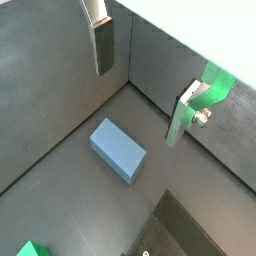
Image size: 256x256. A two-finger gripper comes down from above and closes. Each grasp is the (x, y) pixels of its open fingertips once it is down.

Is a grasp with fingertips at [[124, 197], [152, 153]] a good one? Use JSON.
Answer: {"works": false, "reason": "off_balance"}

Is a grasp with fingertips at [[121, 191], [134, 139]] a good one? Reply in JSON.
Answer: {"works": true}

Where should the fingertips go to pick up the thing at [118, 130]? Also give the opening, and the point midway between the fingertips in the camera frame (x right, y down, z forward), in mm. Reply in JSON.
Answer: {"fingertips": [[106, 177], [135, 138]], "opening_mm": 86, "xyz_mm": [-7, 41, 309]}

